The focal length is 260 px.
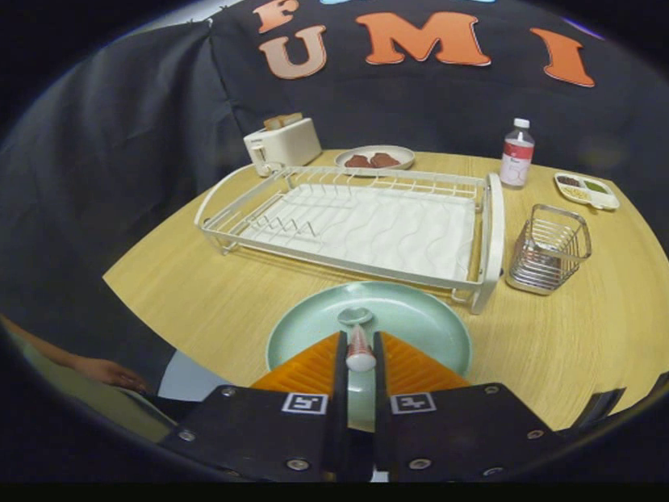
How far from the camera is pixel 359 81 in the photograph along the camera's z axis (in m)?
0.623

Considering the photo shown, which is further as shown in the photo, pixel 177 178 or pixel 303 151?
pixel 177 178

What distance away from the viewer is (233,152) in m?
0.999

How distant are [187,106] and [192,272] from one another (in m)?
0.886

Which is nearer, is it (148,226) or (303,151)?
(303,151)

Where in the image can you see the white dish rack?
(354,224)

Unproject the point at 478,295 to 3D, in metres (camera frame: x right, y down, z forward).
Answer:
(0.136, 0.050, 0.223)

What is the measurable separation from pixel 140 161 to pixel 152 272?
2.072 feet

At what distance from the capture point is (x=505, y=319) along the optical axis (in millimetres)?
245

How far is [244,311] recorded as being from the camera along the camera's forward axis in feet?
1.082

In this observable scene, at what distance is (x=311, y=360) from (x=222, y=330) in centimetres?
24.8

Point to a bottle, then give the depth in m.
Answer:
(518, 155), 0.379 m

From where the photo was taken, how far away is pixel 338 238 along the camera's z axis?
0.422 meters

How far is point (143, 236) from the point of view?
0.849 meters

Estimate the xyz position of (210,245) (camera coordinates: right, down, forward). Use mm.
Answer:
(-241, -11, 473)

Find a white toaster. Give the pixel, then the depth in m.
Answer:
[282,143], 0.590 m

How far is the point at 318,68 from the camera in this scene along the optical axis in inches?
25.06

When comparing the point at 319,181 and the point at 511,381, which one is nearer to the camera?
the point at 511,381

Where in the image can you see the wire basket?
(549, 248)

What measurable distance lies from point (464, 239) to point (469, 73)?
529mm

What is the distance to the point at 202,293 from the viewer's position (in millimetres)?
372

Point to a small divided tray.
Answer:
(585, 190)

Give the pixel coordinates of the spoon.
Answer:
[359, 336]
